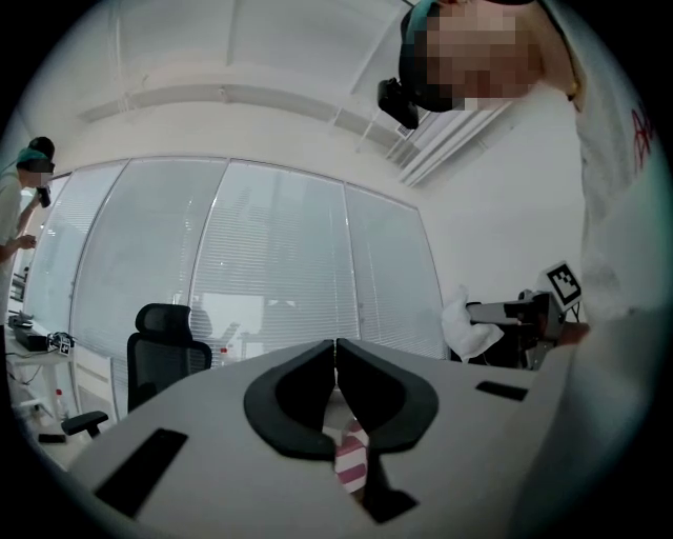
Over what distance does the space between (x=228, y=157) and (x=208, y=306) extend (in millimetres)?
1238

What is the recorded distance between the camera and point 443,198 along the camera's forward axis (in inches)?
72.49

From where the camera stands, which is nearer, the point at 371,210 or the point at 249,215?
the point at 249,215

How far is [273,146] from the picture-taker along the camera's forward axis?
1301mm

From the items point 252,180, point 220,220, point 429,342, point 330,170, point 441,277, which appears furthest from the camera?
point 441,277

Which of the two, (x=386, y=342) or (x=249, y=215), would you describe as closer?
(x=249, y=215)

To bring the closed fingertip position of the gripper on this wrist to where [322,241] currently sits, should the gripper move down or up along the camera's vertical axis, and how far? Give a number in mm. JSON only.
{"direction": "up", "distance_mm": 237}

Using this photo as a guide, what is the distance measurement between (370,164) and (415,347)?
2.142 meters

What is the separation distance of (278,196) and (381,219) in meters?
1.008

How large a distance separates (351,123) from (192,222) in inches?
92.42

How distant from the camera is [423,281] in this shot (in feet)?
5.008

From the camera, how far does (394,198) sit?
1.769 metres

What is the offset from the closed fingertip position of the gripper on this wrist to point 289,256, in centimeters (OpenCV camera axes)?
(-31.9, -11.6, 94.6)

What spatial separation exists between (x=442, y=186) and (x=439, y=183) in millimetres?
89

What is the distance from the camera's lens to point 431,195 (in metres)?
2.010

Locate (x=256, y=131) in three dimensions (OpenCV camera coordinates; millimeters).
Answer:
(-840, -1429, 1275)

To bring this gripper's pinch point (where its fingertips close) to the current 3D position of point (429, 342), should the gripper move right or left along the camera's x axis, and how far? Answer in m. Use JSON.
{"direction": "right", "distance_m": 0.907}

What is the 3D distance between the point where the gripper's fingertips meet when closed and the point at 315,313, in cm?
94.5

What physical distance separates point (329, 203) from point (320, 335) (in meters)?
1.068

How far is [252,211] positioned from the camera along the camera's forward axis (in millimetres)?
1040

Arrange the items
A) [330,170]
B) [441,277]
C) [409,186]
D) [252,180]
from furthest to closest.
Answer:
[409,186] → [441,277] → [330,170] → [252,180]

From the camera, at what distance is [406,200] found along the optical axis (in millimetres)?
1878

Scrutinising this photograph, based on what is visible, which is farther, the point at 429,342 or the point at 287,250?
the point at 429,342

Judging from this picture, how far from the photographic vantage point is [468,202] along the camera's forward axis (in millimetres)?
1520

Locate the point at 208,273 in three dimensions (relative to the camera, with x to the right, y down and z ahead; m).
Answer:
(-0.763, 0.046, 0.808)

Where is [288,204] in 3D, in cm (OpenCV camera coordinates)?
(-36.6, -47.9, 117.5)

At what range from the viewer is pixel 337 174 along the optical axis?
4.937 ft
